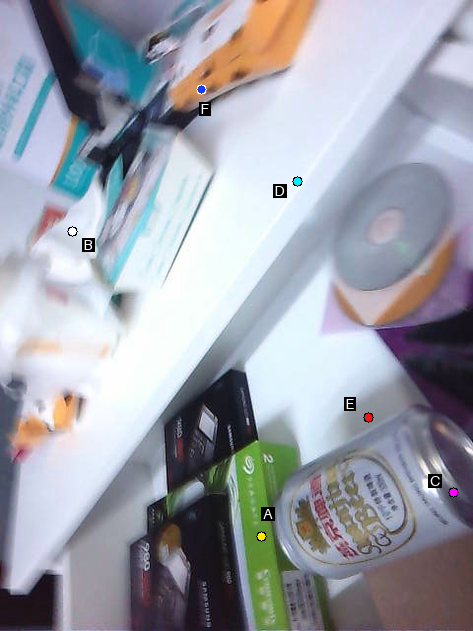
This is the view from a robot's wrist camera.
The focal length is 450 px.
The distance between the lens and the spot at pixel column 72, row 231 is 58.6cm.
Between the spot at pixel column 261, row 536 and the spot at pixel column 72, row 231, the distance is 43.6cm.
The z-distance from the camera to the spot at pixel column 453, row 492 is 20.6cm.
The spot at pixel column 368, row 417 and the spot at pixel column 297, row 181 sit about 19.4cm from each other.
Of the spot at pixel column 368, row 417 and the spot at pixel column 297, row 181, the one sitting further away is the spot at pixel column 368, row 417.
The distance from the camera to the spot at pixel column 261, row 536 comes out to 33.7cm.
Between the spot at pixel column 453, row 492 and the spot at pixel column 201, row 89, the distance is 31.6cm.
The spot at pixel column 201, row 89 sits 34.7cm from the camera.
